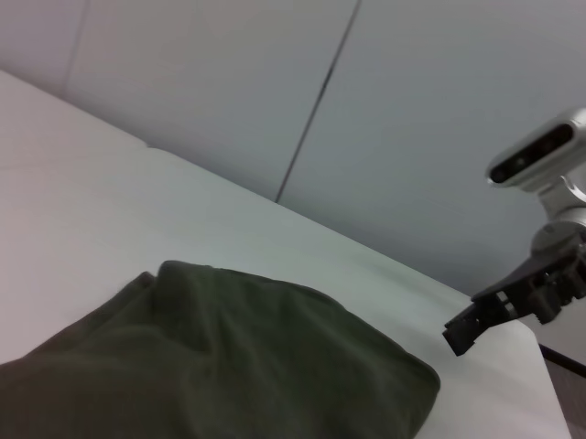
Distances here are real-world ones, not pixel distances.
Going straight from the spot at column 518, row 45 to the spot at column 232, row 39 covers three hundred ninety-four millimetres.
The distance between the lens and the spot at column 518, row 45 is seven hundred thirty millimetres.
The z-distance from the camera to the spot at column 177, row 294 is three hundred seventy-seven millimetres.
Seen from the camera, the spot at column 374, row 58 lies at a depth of seven hundred eighty millimetres.
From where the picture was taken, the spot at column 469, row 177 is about seven hundred eighty-five millimetres away.
